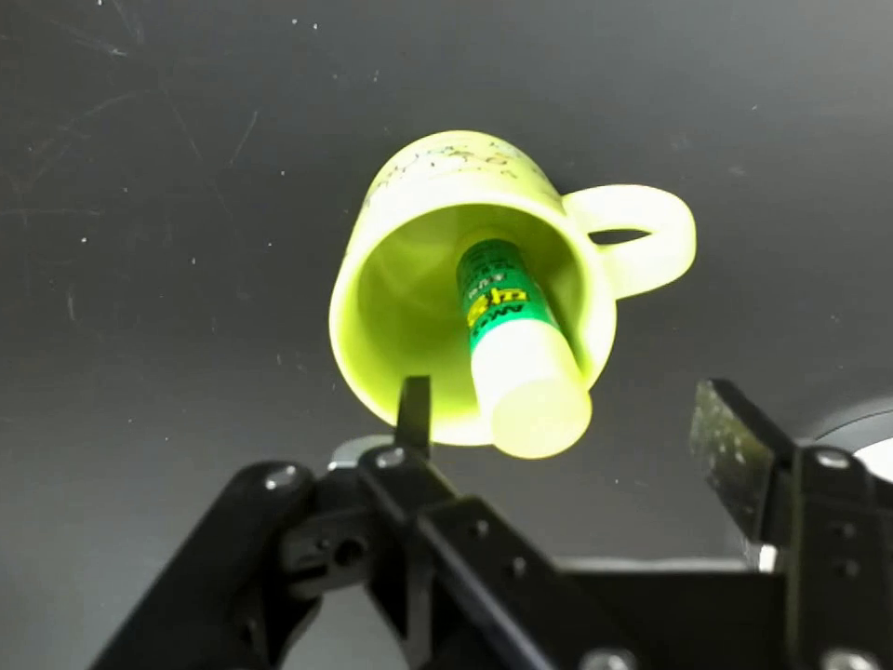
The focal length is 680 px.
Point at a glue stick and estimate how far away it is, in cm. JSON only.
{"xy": [529, 387], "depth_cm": 18.9}
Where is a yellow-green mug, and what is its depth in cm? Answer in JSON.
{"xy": [459, 182], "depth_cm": 20.1}
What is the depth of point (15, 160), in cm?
27.6
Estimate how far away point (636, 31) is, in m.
0.258
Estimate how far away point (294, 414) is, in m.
0.335
